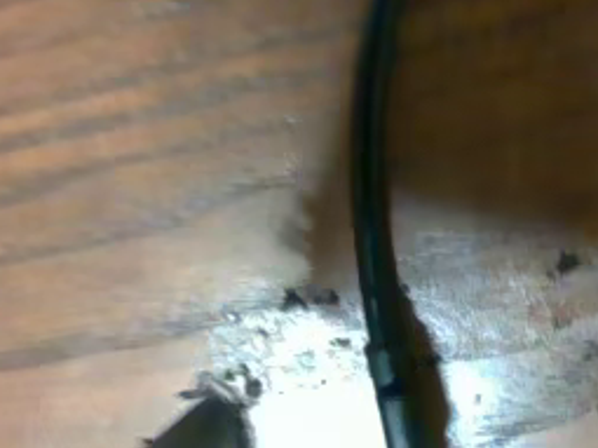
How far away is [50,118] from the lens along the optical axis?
0.123 metres

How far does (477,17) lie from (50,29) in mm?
63

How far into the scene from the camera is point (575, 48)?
0.098 metres

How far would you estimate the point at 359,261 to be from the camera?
115 mm

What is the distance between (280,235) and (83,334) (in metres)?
0.040

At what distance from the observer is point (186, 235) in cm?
12.3

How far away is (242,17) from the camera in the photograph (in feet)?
0.360

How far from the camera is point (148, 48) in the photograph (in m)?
0.115

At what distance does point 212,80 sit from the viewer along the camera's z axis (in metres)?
0.114

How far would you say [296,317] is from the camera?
0.122 m

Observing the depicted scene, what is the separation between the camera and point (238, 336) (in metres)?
0.126

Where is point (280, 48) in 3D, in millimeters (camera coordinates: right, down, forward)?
(-2, -25, 110)

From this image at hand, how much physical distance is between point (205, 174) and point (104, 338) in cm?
3.5

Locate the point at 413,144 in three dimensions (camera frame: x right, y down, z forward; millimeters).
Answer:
(17, -12, 108)

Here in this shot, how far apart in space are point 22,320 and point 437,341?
70 mm

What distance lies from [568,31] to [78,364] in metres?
0.096

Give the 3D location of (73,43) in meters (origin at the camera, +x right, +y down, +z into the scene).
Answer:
(-0.033, -0.027, 0.118)

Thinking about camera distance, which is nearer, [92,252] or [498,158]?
[498,158]

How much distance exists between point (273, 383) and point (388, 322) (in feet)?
0.076

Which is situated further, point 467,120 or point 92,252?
point 92,252

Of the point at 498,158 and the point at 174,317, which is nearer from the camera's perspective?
the point at 498,158
